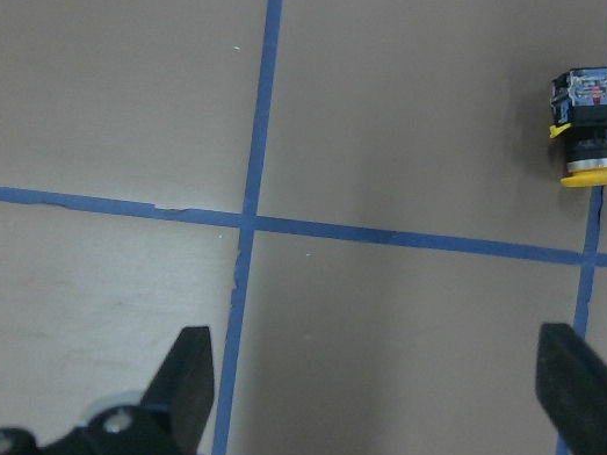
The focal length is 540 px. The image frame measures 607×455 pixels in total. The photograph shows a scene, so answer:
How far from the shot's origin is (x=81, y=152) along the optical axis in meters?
0.37

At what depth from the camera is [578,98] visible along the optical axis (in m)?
0.34

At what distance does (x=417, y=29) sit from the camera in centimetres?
36.4

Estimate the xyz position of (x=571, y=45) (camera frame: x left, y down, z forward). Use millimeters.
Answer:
(-187, -127, 364)

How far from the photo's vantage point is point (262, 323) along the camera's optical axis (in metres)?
0.38

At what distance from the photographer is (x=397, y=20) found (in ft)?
1.19

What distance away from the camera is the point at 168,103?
0.37 m

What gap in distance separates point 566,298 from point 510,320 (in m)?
0.04

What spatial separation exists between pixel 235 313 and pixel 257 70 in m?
0.17

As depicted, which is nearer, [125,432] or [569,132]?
[125,432]

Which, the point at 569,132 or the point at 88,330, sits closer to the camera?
the point at 569,132

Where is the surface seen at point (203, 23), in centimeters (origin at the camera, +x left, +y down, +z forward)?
(6.7, -13.7, 36.5)

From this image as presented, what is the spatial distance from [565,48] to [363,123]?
15.1 cm

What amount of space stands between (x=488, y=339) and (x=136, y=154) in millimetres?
274

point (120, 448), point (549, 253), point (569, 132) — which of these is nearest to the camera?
point (120, 448)

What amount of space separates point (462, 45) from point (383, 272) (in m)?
0.17

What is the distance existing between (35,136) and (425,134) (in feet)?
0.86

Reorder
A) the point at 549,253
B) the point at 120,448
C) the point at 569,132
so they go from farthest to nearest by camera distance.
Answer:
1. the point at 549,253
2. the point at 569,132
3. the point at 120,448

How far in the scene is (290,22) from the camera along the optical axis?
36.4 cm

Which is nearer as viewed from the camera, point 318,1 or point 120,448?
point 120,448

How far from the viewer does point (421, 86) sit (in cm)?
36.6

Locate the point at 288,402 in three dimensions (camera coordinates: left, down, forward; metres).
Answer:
(0.010, 0.121, 0.381)

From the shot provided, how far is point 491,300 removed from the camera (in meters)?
0.38
